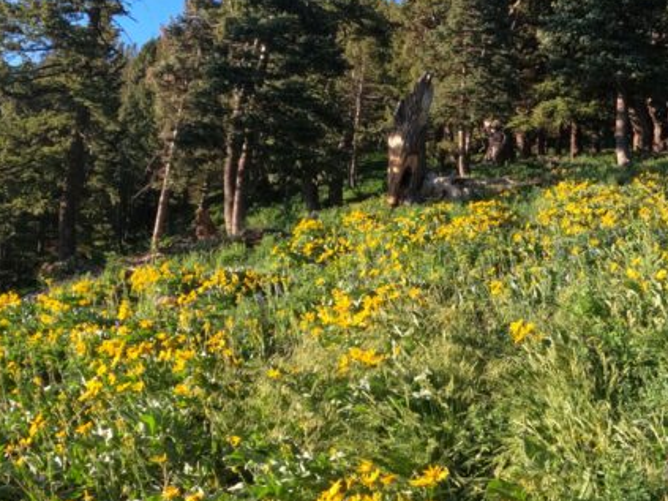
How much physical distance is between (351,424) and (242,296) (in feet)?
13.4

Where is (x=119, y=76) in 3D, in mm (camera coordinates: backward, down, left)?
(-26277, -5398, 6348)

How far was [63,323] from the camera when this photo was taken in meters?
8.92

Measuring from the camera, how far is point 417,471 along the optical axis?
14.1 ft

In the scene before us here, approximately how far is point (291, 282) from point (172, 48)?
2656 cm

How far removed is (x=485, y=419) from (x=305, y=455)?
112 cm

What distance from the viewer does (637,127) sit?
100 feet

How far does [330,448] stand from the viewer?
4442 mm

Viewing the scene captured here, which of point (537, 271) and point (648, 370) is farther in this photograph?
point (537, 271)

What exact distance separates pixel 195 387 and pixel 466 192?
10106 millimetres

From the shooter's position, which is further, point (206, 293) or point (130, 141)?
point (130, 141)

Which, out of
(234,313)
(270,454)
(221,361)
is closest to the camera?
(270,454)

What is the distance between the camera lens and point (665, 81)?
22371 millimetres

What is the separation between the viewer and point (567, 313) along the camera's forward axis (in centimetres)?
574

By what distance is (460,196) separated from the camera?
1460 centimetres

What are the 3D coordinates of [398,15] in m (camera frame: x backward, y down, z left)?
(-34.45, -10.27, -2.93)

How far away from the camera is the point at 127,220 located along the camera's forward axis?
145ft

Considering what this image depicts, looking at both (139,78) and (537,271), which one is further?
(139,78)

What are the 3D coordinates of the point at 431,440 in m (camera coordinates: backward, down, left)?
(-4.59, 1.09, -0.58)

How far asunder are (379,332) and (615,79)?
1904 centimetres

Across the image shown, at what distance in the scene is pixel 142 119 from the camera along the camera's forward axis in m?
38.2

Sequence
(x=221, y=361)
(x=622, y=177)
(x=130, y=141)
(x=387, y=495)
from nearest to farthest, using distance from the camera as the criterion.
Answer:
(x=387, y=495), (x=221, y=361), (x=622, y=177), (x=130, y=141)

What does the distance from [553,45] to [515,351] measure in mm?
19421
